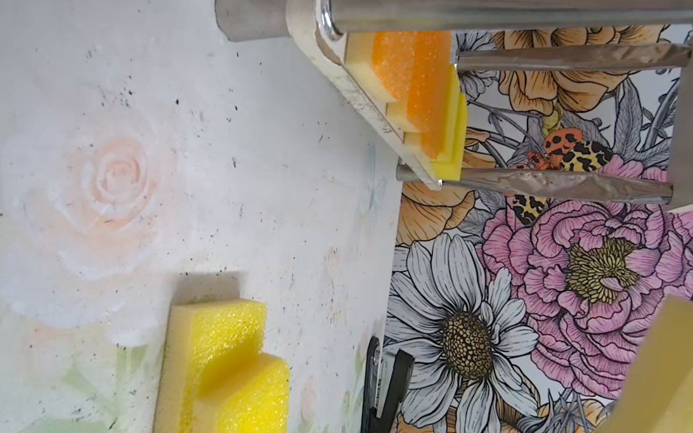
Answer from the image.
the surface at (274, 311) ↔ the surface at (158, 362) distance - 13 cm
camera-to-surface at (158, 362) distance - 21 cm
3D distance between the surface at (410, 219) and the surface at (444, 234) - 6 cm
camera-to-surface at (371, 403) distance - 63 cm
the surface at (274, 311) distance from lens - 33 cm
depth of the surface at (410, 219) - 79 cm
